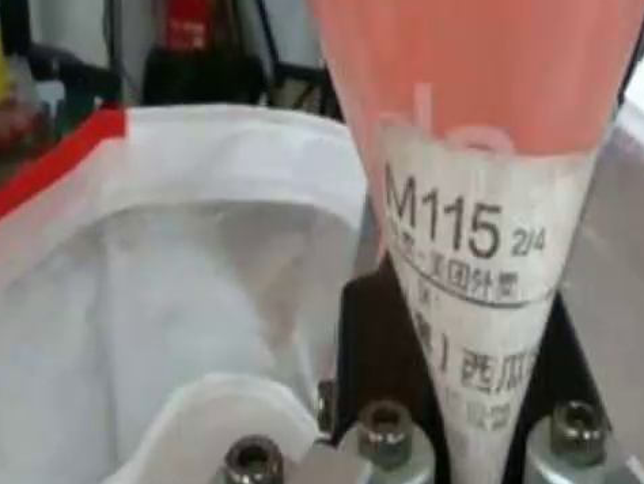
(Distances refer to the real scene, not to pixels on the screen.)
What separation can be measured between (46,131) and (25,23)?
0.413 meters

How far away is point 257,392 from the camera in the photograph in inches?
11.09

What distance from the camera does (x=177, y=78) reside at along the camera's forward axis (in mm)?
2205

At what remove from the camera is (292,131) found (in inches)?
10.23

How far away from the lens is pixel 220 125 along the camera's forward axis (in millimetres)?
250

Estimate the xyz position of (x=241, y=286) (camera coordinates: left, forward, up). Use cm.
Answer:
(3.1, 27.0, -1.3)

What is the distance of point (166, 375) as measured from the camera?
0.271m

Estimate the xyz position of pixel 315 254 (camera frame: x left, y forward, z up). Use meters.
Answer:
(0.001, 0.271, -0.004)

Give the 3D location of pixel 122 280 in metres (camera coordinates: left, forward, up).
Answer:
(0.071, 0.248, -0.011)

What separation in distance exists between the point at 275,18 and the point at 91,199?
259.1 cm

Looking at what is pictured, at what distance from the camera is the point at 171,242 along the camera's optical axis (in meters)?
0.250

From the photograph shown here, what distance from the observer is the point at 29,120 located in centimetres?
92.5

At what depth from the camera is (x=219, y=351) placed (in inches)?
10.86

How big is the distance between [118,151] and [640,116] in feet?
0.629

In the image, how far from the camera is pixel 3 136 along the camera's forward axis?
2.973ft
